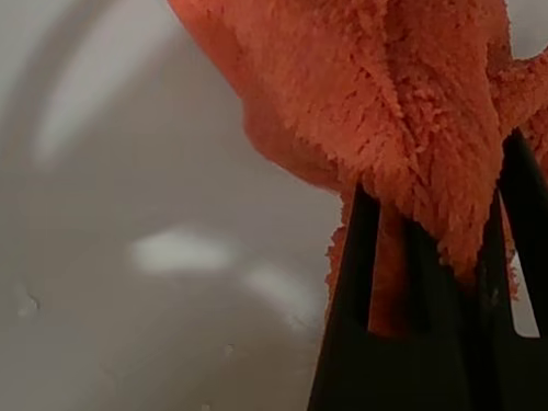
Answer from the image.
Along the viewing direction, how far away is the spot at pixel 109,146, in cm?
21.0 cm
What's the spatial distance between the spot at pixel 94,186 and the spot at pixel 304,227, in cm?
6.1 cm
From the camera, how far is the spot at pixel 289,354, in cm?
22.2 cm
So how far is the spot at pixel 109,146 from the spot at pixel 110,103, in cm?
1.2 cm
